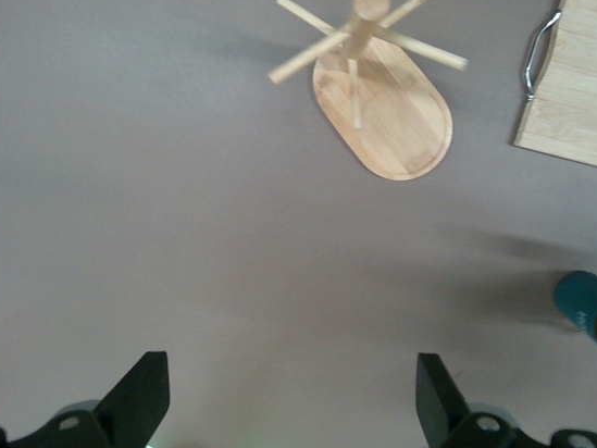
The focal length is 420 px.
<question>Distance of the surface at (9, 3) from camera < 0.3 m? Return JSON.</question>
<answer>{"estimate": false}</answer>
<question>Check whether the distance from the camera to the rack @ (386, 104) exceeds 0.3 m. Return JSON.</question>
<answer>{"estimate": true}</answer>
<question>How far is the cup @ (586, 302) from me, looking through this camera? Measure in m. Return JSON.</question>
<answer>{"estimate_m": 0.545}</answer>
<question>Distance of the surface at (555, 108) from the lens? Measure in m. Return JSON.</question>
<answer>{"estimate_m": 0.541}</answer>
<question>Depth estimate for the surface at (589, 402), please. Measure in m. Return JSON.</question>
<answer>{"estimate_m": 0.652}</answer>
<question>Estimate the depth separation of the surface at (8, 189) relative to the surface at (592, 9). Measure in m. Return JSON.</question>
<answer>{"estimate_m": 0.107}</answer>
